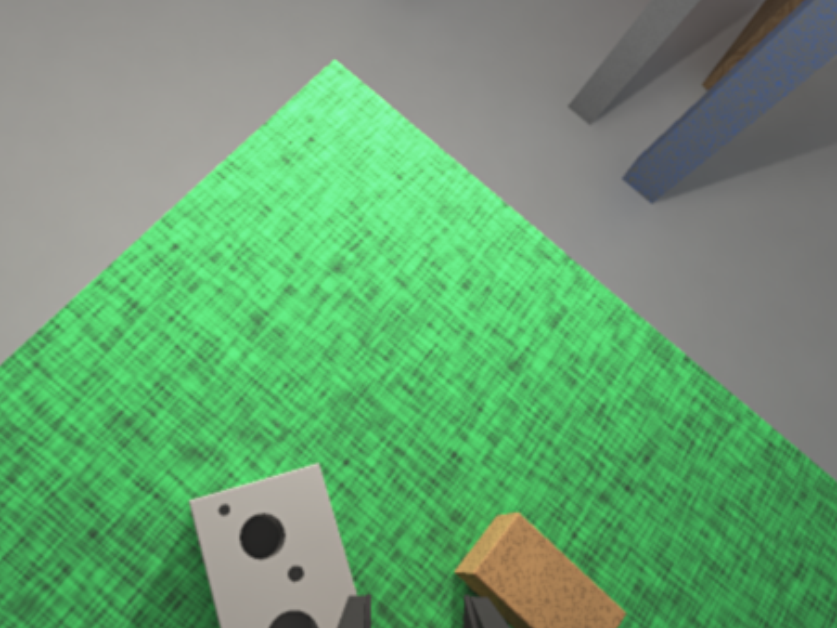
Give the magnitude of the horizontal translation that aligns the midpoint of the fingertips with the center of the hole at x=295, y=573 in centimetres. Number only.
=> 1
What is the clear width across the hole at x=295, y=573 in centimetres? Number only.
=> 1
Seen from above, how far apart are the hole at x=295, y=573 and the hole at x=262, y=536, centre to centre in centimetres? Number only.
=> 3
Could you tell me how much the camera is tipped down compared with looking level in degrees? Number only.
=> 64
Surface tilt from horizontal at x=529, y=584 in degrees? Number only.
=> 0
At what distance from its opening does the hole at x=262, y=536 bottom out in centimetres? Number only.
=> 3
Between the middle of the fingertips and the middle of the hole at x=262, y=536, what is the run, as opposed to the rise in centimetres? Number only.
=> 4
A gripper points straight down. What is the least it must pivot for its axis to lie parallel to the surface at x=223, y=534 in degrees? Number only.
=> 90
